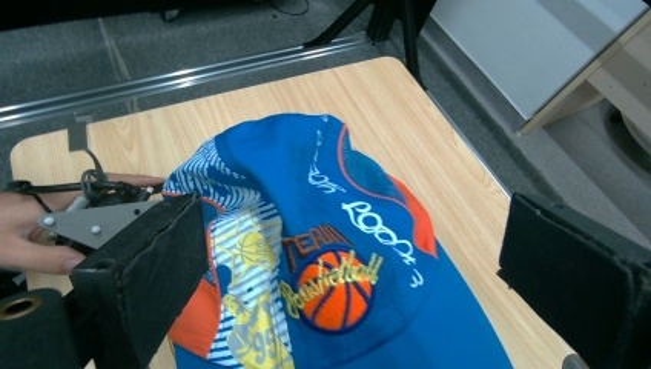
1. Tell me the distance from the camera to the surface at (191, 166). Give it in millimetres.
173 millimetres.
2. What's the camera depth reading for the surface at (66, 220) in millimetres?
236 millimetres.
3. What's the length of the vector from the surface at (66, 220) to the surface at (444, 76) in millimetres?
1630 millimetres.
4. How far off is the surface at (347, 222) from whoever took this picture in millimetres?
155 millimetres.
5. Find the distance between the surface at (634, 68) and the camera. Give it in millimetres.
1075 millimetres.
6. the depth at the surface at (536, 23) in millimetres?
1243 millimetres.
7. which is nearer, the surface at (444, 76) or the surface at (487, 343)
The surface at (487, 343).
